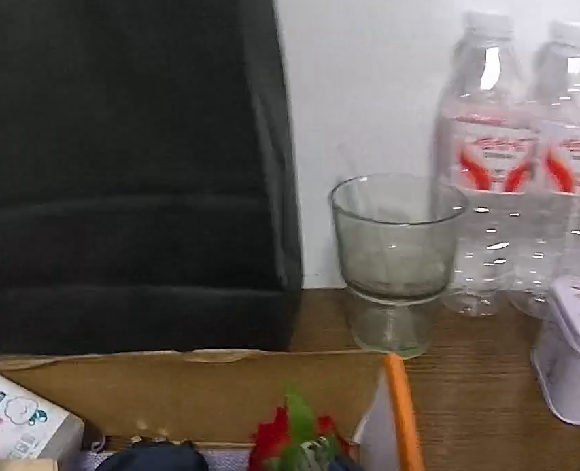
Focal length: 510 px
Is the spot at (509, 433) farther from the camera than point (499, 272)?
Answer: no
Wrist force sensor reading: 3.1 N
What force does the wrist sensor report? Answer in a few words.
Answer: 3.1 N
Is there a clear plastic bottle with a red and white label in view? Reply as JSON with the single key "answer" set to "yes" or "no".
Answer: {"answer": "yes"}
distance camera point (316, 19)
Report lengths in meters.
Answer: ~0.336 meters
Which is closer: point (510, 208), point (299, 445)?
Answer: point (299, 445)
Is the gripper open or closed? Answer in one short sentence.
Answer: The gripper can't be clearly made out in this photo, so I can't tell whether it is open or closed.
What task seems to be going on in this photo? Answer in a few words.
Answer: Unclear, perhaps handling tabletop items
